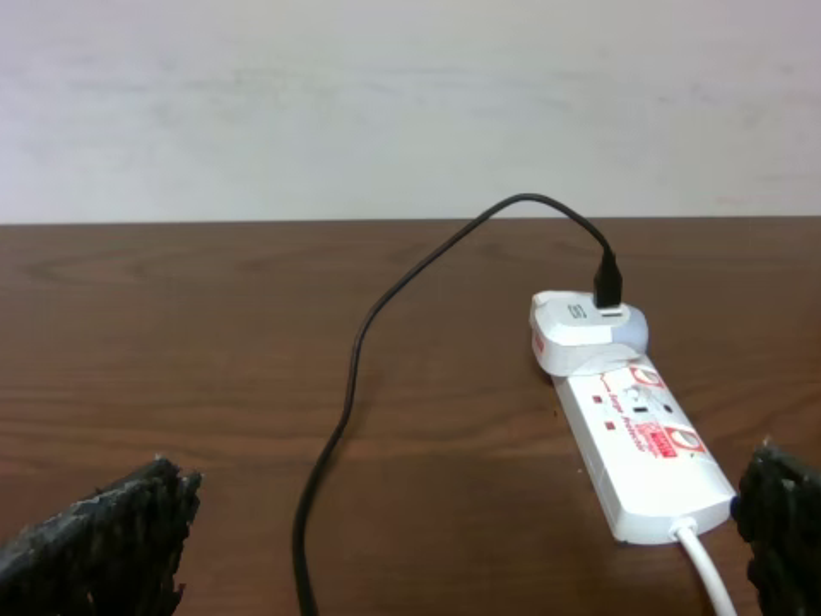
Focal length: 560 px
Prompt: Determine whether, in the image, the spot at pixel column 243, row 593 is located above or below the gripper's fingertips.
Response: below

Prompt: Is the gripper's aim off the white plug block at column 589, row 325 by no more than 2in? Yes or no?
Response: no

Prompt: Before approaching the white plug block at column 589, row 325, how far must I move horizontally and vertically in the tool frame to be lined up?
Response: right by 8.5cm, then down by 8.1cm

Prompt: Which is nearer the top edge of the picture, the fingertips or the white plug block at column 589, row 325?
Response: the white plug block at column 589, row 325

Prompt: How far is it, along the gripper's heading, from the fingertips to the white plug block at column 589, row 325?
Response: 23.3cm

